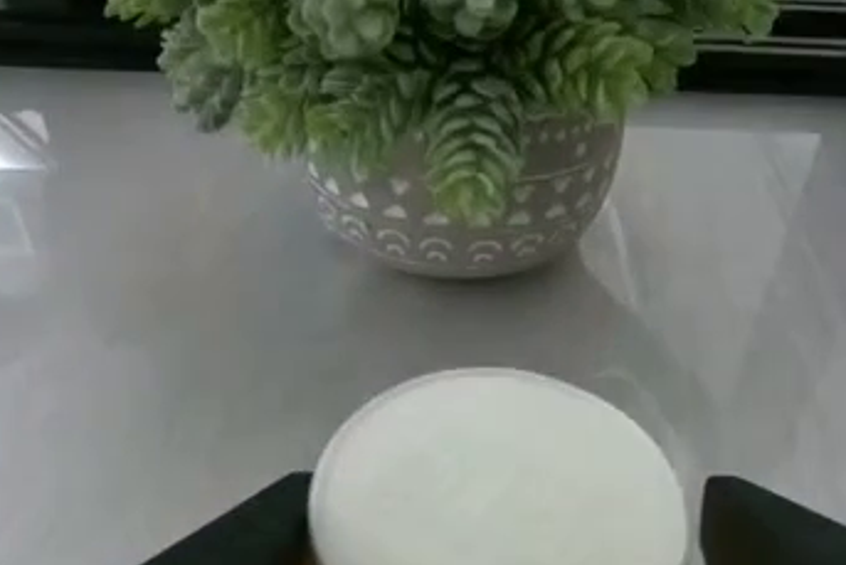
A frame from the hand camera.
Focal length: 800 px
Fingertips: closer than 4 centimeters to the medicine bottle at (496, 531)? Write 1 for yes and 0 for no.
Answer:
1
